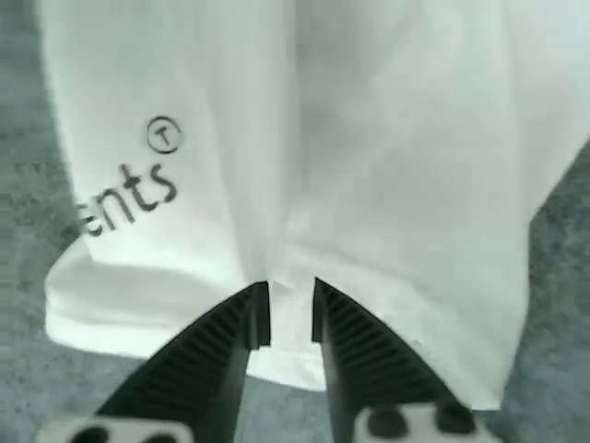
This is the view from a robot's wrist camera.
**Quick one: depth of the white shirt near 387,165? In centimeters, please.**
15.1 cm

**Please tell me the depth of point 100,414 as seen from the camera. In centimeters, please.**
7.6 cm

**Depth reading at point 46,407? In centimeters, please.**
20.4 cm

